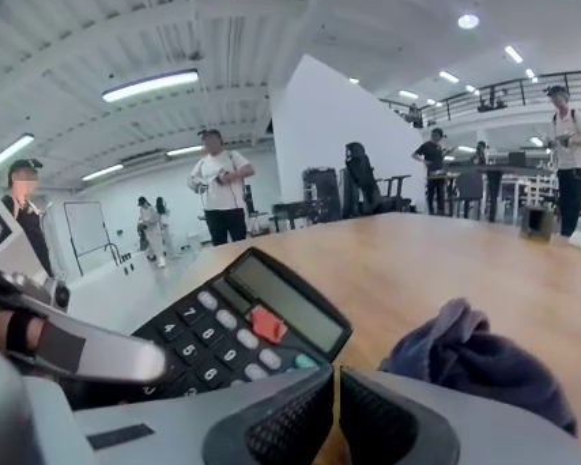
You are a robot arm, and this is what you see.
Q: What is the true 3D distance from the calculator at (237, 321) to the spot at (389, 263), in m? Format: JSON
A: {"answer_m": 0.31}
Q: Does the camera see the calculator at (237, 321) from a shorter distance than the spot at (314, 176)? Format: JSON
A: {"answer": true}
Q: How far is the spot at (389, 263) from me, looking through this camera, in m? Format: JSON
A: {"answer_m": 0.35}
Q: Is distance camera to the spot at (359, 135) smaller than 6 m? Format: JSON
A: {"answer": true}
Q: So is the spot at (294, 195) further from the camera than 8 m, would you say? Format: JSON
A: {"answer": false}
